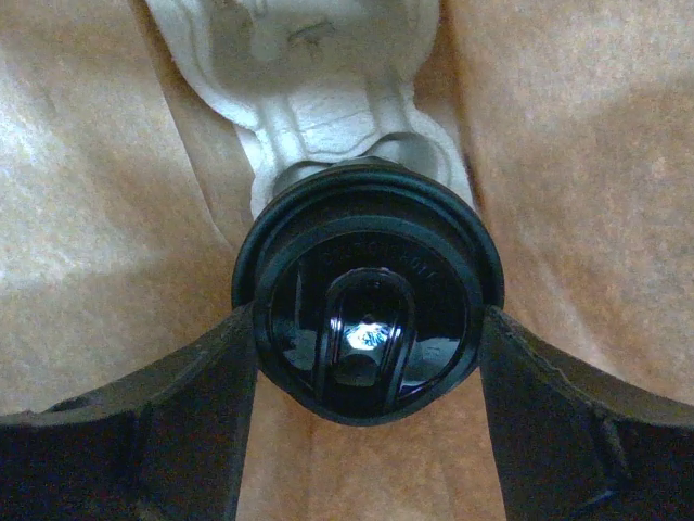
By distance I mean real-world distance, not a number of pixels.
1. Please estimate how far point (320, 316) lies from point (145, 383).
Roughly 6.3 cm.
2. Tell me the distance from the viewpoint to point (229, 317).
The camera is 13.1 cm from point (229, 317).
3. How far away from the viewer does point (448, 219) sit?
Approximately 14.3 cm.
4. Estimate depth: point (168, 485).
Point (168, 485) sits about 8.1 cm away.
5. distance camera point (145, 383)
Maybe 8.8 cm.
